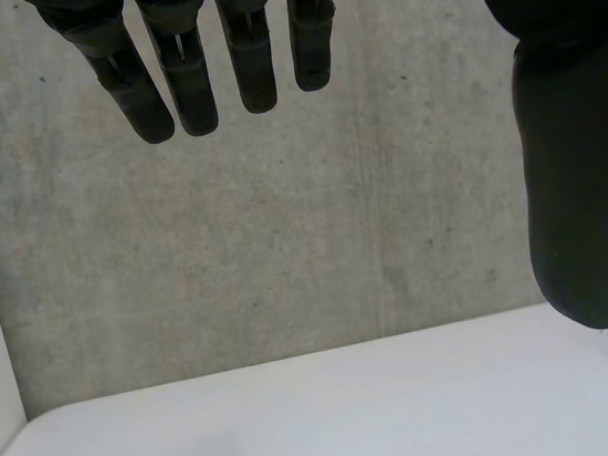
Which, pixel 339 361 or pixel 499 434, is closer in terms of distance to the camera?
pixel 499 434

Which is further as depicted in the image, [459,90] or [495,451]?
[459,90]

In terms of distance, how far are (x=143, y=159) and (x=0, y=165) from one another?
18.5 centimetres

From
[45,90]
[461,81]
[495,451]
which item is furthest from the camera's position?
[461,81]

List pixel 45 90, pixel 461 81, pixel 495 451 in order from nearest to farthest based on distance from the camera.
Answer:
pixel 495 451 → pixel 45 90 → pixel 461 81

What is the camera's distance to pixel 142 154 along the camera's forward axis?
0.63m

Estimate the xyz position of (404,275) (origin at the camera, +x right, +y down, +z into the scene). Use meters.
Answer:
(0.171, 0.080, 0.734)

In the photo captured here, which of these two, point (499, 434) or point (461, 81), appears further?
point (461, 81)

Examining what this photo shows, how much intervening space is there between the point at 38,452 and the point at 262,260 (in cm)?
38.1

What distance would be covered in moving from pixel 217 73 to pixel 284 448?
0.51 meters

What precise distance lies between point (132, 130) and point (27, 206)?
0.18 metres

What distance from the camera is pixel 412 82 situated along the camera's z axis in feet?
2.27

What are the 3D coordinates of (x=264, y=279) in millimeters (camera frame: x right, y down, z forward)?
(-62, 82, 691)

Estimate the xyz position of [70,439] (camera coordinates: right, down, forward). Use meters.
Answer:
(-0.302, 0.274, 0.563)

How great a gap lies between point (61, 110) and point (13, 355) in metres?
0.36

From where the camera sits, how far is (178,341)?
0.68 m

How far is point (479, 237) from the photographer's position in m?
0.75

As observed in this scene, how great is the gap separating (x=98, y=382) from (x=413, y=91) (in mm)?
669

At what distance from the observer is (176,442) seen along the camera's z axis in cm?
52.1

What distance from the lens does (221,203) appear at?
26.11 inches

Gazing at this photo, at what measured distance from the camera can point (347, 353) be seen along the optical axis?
2.273ft

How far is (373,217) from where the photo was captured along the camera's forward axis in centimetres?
71.0

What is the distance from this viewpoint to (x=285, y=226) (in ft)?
2.25
